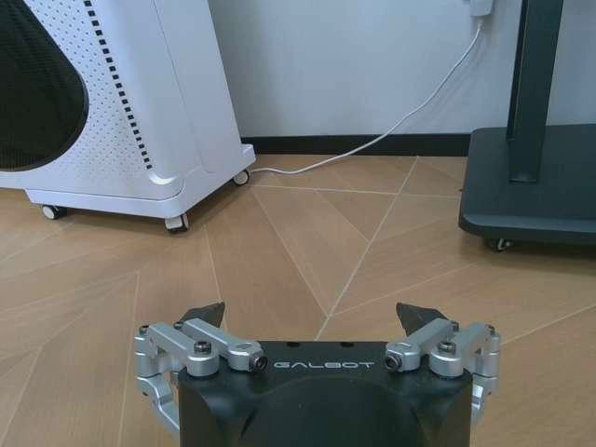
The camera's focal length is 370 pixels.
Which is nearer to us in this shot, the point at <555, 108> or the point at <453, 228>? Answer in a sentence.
The nearer one is the point at <453, 228>.
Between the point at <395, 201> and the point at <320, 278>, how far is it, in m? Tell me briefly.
About 0.288 m.
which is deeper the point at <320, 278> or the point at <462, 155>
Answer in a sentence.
The point at <462, 155> is farther.
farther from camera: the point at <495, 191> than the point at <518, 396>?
Yes.
